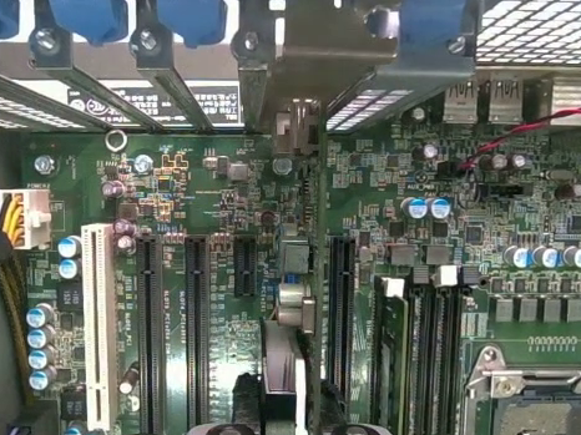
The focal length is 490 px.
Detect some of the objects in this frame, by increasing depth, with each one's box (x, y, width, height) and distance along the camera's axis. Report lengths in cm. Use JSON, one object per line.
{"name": "white expansion slot", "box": [81, 224, 37, 207], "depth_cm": 19.9}
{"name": "blue silver capacitor", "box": [428, 197, 23, 22], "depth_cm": 20.0}
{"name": "blue silver capacitor", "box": [401, 197, 27, 22], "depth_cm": 20.0}
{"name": "black expansion slot", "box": [136, 236, 30, 199], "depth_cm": 20.1}
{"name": "black expansion slot", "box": [233, 236, 24, 62], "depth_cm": 20.3}
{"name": "black expansion slot", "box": [185, 236, 26, 193], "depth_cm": 20.3}
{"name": "blue silver capacitor", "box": [26, 303, 29, 25], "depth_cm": 20.4}
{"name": "blue silver capacitor", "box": [26, 325, 29, 24], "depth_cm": 20.4}
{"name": "black expansion slot", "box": [328, 237, 27, 167], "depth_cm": 20.5}
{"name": "blue silver capacitor", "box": [29, 366, 28, 25], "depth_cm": 20.6}

